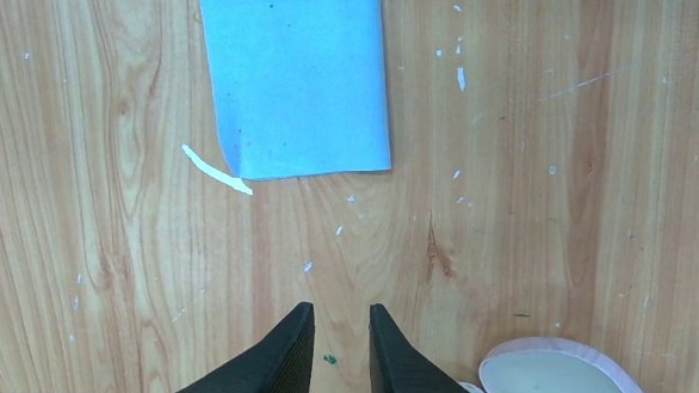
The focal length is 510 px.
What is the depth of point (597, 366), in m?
0.225
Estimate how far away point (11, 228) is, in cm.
21.6
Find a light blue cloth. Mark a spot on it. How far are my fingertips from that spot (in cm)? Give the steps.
Where the fingertips would meet: at (339, 316), depth ≈ 14.9 cm
Light blue cloth: at (292, 16), depth ≈ 19.8 cm
Forward = object depth − fingertip depth = 19.8 − 14.9 = 4.9 cm
Right of the fingertips ≈ -2.0 cm
Down from the fingertips ≈ -11.0 cm
Straight-line distance = √(forward² + right² + down²) = √(4.9² + (-2.0)² + (-11.0)²) = 12.2 cm
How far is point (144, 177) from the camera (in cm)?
21.3
